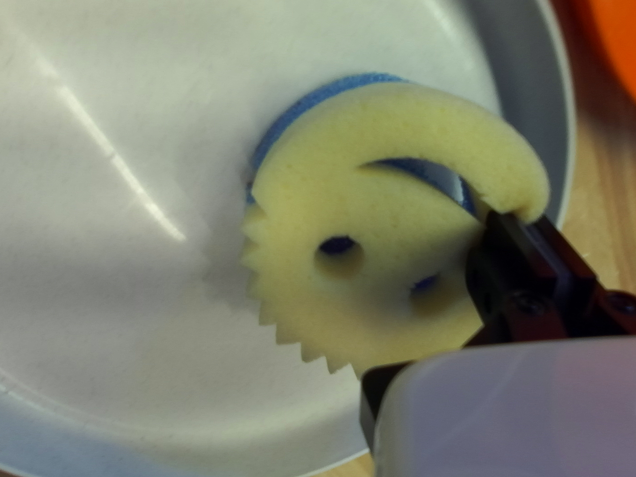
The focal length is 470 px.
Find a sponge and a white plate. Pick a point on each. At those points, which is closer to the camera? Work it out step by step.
Sponge: pixel (361, 204), depth ≈ 14.1 cm
White plate: pixel (77, 353), depth ≈ 18.1 cm
Comparison: 14.1 < 18.1
Answer: sponge
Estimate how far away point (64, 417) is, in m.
0.190
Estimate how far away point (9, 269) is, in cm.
16.0
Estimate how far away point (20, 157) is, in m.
0.147
